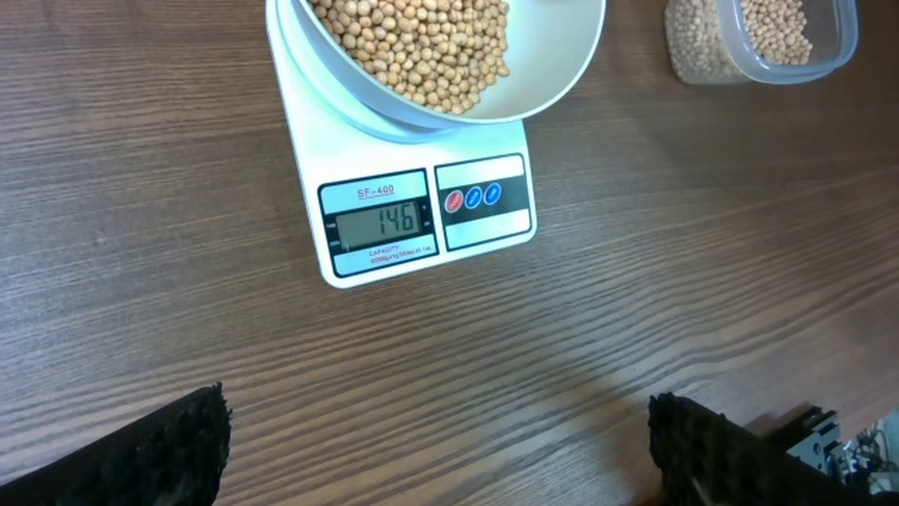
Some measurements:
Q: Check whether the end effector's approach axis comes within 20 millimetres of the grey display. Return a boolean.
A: false
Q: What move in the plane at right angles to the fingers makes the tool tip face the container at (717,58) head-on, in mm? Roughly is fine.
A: right 212 millimetres and up 54 millimetres
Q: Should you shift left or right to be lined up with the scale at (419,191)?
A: left
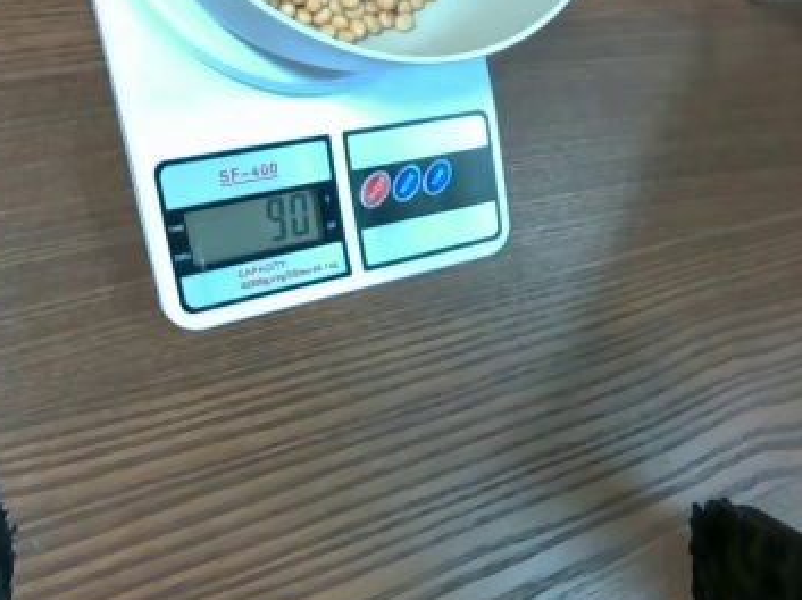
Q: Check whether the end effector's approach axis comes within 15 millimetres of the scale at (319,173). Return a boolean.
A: false
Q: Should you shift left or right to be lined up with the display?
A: left
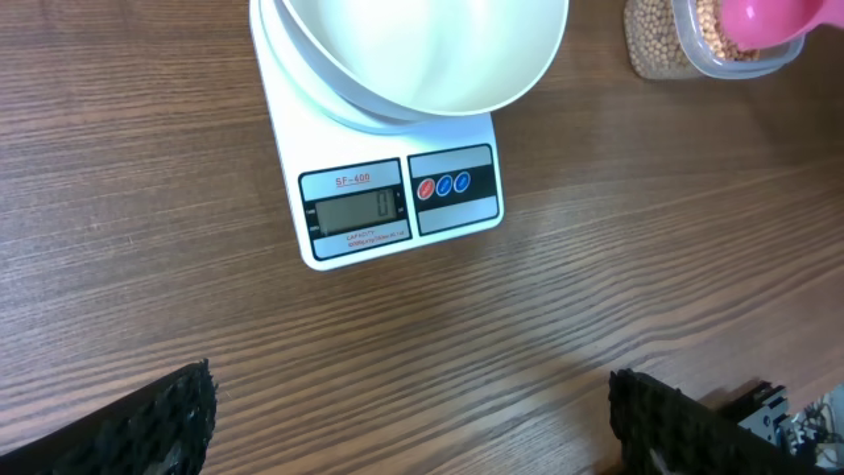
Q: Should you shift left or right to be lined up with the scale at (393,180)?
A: left
